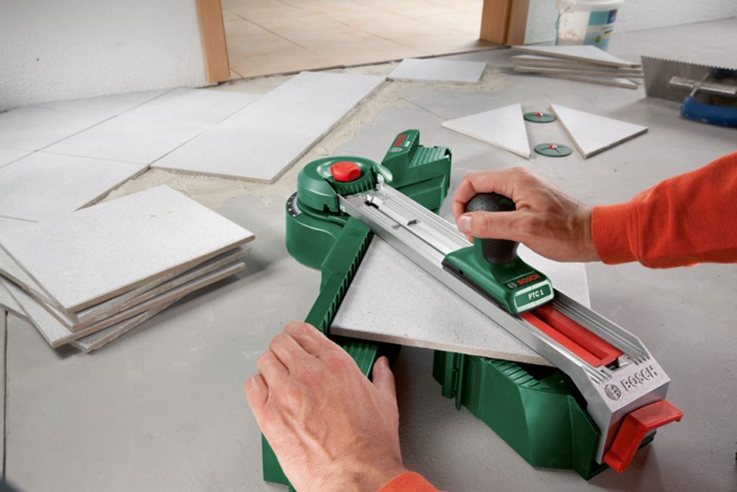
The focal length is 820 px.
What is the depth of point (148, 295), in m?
0.94
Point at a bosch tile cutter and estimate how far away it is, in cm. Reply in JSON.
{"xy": [495, 284], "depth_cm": 78.4}
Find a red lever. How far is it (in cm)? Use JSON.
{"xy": [639, 431], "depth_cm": 72.0}
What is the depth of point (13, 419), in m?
0.83
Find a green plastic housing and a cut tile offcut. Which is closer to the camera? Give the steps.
Green plastic housing: at (500, 278), depth ≈ 78.4 cm
Cut tile offcut: at (496, 129), depth ≈ 141.1 cm
Comparison: 78.4 < 141.1
Answer: green plastic housing
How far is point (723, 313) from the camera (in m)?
0.95
